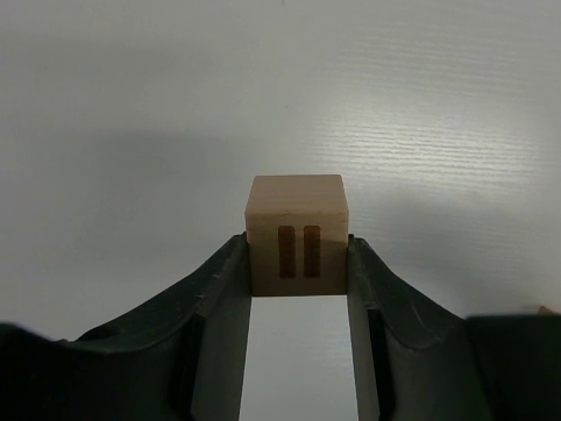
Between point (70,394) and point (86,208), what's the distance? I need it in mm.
Just about 276 mm.
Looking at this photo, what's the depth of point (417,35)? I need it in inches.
Looks like 11.3 in.
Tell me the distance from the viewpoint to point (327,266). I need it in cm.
Close to 14.1 cm.
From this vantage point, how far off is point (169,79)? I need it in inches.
Somewhere near 11.4 in.
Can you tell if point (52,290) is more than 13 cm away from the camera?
Yes
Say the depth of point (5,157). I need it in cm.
Approximately 29.7 cm.
